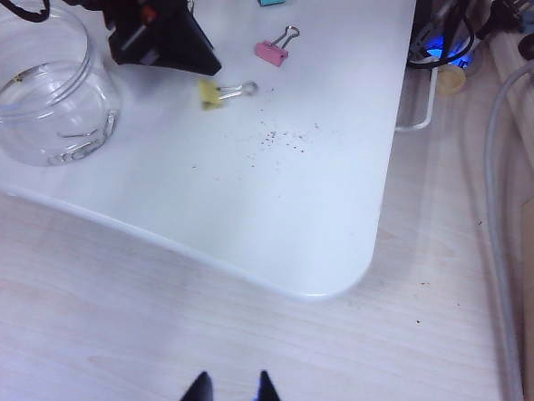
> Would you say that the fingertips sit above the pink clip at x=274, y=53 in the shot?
No.
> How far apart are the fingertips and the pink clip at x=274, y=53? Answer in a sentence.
The gap from the gripper tips to the pink clip at x=274, y=53 is around 32.4 cm.
